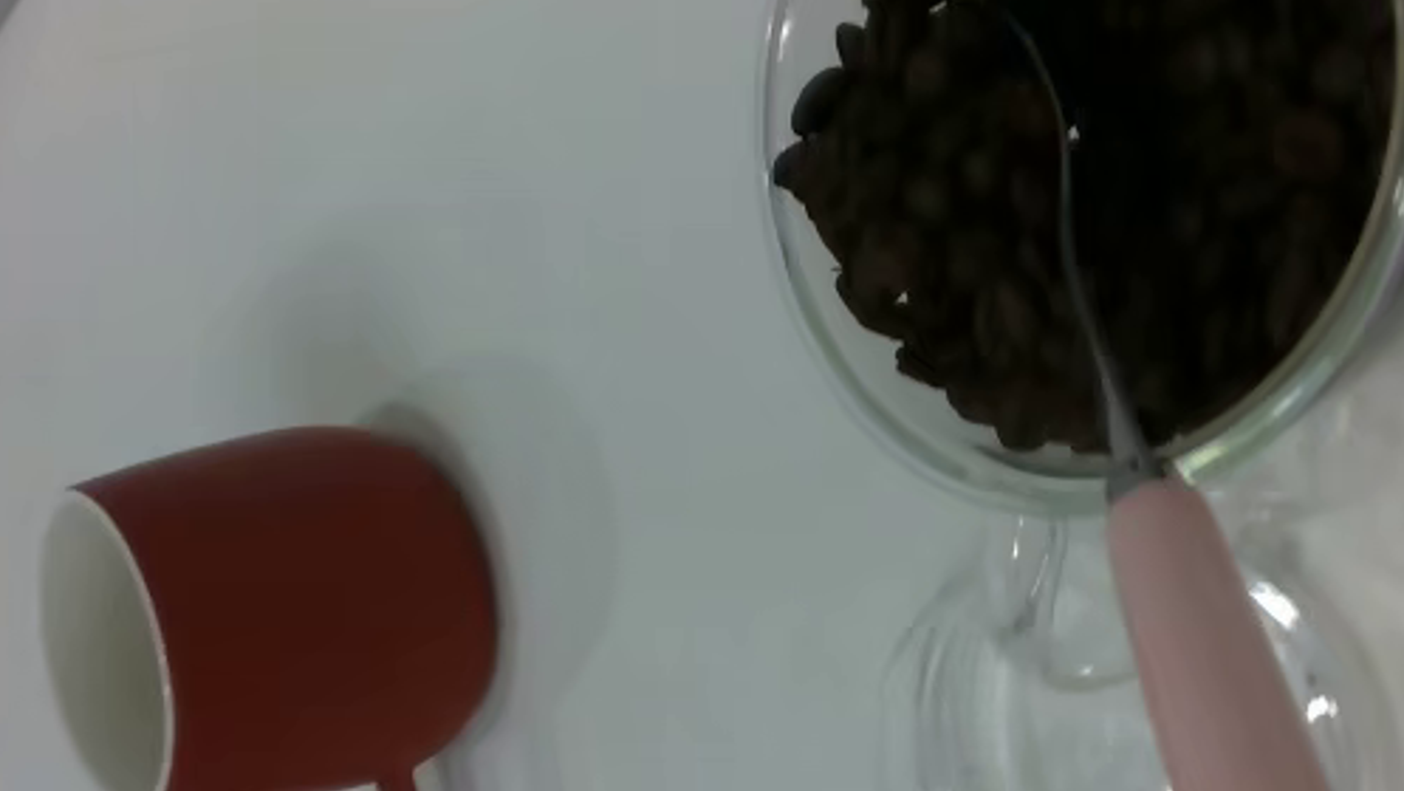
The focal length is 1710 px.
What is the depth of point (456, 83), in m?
0.397
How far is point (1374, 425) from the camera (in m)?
0.242
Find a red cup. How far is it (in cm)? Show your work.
Position in the image: (266, 603)
Opposite edges: (69, 727), (496, 641)
Span in the image = sqrt((496 - 69)^2 + (727 - 641)^2) = 436 px
Physical span: about 10.7 cm
Depth = focal length * physical span / span in the image = 1710 * 10.7 / 436 = 42.0 cm
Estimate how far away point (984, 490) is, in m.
0.207
